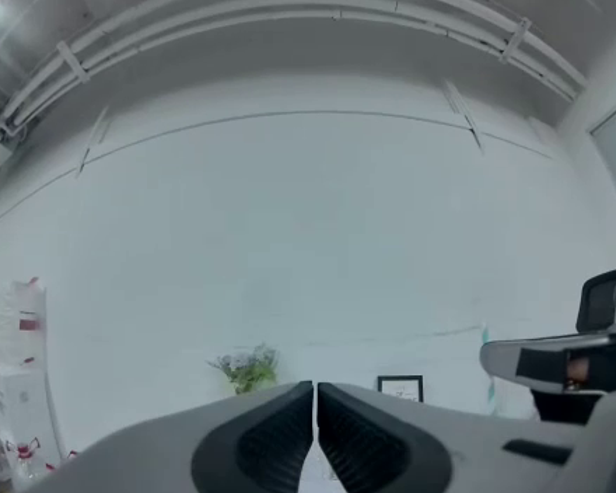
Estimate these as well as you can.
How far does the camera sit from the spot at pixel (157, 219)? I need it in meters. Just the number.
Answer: 0.898
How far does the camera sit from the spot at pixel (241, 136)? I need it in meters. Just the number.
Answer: 1.050
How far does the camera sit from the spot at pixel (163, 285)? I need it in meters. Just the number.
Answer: 0.788
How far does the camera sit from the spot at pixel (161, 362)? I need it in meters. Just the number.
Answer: 0.677
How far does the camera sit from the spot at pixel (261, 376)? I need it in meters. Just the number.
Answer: 0.596
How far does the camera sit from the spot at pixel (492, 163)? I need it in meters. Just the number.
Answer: 1.008
